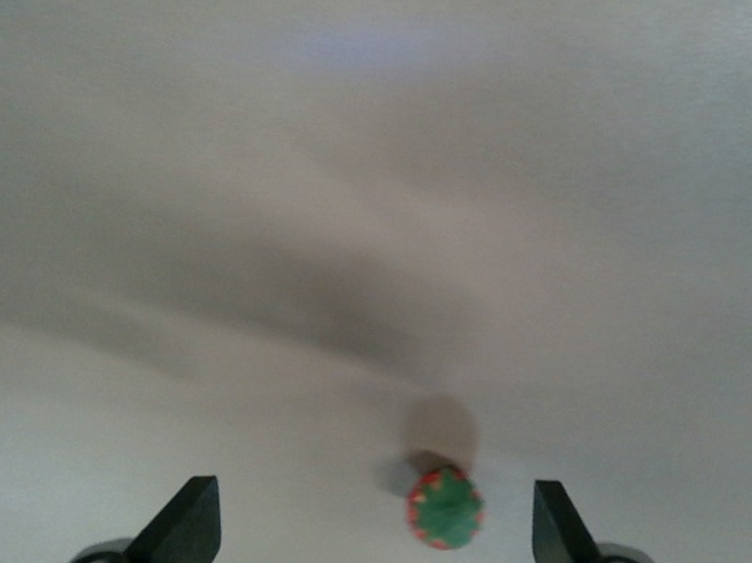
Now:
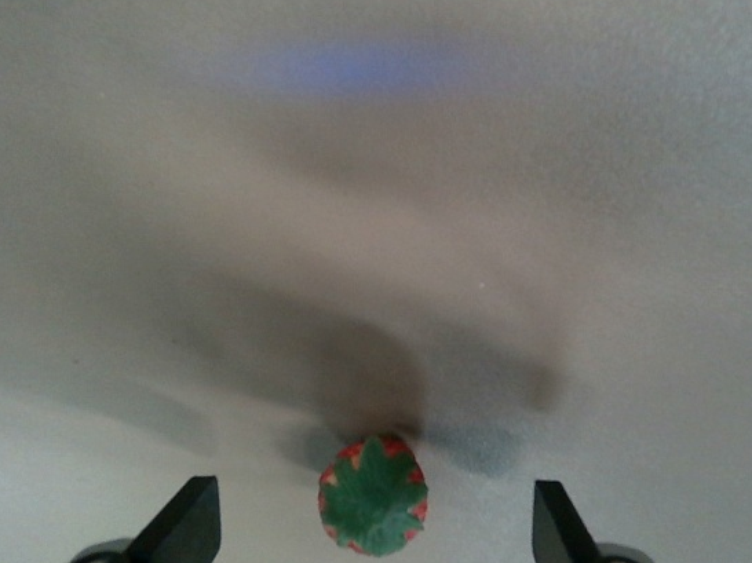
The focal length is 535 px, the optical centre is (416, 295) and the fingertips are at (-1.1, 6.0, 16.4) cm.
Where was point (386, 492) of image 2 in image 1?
[457, 505]
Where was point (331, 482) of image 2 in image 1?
[418, 501]
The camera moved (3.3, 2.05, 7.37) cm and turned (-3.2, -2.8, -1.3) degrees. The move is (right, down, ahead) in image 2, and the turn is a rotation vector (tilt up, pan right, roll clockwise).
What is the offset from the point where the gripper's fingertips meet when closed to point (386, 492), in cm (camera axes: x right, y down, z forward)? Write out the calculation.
Same point in image 1: (457, 505)
Lens distortion: small
Without the rotation = (457, 505) rotated by (3.2, 2.8, 1.3) degrees = (478, 473)
Disparity in x = 478 − 386 = 92 px
Pixels from centre = 478 − 416 = 62 px
Depth = (focal length × move right − pixels from centre × move ahead) / disparity = (535 × 3.3 − 62 × 7.37) / 92 = (1765.5 − 456.94) / 92 = 1308.56 / 92 = 14.2 cm
Right of the camera = (x − centre x) × depth / focal length = (386 − 416) × 14.2 / 535 = -0.8 cm
Down from the camera = (y − centre y) × depth / focal length = (492 − 295) × 14.2 / 535 = 5.2 cm
From the fingertips = (right, down, depth) − fingertips = (-0.8, 5.2, 14.2) − (-1.1, 6.0, 16.4) = (0.3, -0.8, -2.2) cm
Would closing now pinch that exact spot? yes
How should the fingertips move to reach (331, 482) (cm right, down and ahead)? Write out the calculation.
Same point in image 1: (418, 501)
Lens distortion: small
Without the rotation = (418, 501) rotated by (3.2, 2.8, 1.3) degrees = (440, 468)
Disparity in x = 440 − 331 = 109 px
Pixels from centre = 440 − 416 = 24 px
Depth = (focal length × move right − pixels from centre × move ahead) / disparity = (535 × 3.3 − 24 × 7.37) / 109 = (1765.5 − 176.88) / 109 = 1588.62 / 109 = 14.6 cm
Right of the camera = (x − centre x) × depth / focal length = (331 − 416) × 14.6 / 535 = -2.3 cm
Down from the camera = (y − centre y) × depth / focal length = (482 − 295) × 14.6 / 535 = 5.1 cm
From the fingertips = (right, down, depth) − fingertips = (-2.3, 5.1, 14.6) − (-1.1, 6.0, 16.4) = (-1.2, -0.9, -1.8) cm
Would closing now pinch that exact spot? maybe
